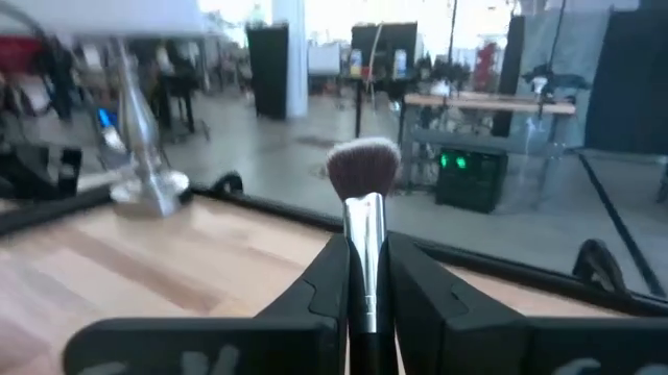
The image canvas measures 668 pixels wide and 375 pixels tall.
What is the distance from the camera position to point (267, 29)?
16.044 feet

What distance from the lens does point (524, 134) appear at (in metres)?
2.641

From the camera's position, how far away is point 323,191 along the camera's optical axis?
3.054 m

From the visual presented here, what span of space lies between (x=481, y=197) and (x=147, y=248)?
264.1 centimetres

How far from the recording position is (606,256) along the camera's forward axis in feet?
1.214

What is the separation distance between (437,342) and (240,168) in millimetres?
3685

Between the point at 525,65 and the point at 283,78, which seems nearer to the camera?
the point at 525,65

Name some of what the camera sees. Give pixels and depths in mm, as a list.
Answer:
- fluffy-headed brush (363, 166): 105 mm
- silver ferrule (364, 245): 97 mm

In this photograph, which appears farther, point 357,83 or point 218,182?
point 357,83

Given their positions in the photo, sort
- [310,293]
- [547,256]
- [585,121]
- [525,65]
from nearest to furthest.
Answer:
[310,293], [547,256], [525,65], [585,121]

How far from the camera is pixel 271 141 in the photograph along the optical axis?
4696 mm

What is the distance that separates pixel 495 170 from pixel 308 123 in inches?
130.62

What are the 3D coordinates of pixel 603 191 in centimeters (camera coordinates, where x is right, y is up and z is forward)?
(255.7, -2.1, 319.4)

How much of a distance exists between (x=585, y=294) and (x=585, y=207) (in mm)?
3126

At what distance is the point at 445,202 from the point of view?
284.8 cm

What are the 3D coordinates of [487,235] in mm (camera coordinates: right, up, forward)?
(1063, -328, 2350)

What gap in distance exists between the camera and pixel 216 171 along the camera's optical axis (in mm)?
3465

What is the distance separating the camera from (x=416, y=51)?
10.288 feet
